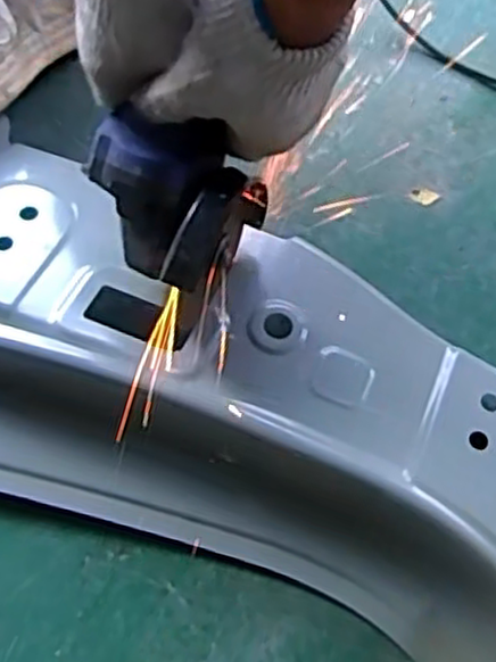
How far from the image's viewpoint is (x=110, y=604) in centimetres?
55.6

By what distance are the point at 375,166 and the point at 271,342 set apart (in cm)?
19.8

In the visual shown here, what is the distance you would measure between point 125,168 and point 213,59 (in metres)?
0.111

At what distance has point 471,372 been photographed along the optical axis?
0.534 m

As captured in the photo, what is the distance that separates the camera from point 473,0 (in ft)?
2.271

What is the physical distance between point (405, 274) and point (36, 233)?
273 millimetres

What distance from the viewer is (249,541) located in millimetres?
598

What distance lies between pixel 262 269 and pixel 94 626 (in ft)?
0.857

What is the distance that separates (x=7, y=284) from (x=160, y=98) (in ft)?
0.637

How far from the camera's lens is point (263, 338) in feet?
1.772

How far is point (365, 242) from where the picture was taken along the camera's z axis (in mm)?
624

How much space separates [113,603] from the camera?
1.825 ft

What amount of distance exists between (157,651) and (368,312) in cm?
26.3

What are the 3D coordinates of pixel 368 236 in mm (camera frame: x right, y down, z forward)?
(97, -76, 627)

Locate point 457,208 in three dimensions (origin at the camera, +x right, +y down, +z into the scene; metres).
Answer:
(0.171, -0.100, 0.627)

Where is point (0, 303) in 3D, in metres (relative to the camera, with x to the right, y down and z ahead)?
(-0.159, -0.020, 0.548)

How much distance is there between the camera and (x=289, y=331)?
1.781ft

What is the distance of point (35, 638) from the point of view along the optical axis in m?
0.554
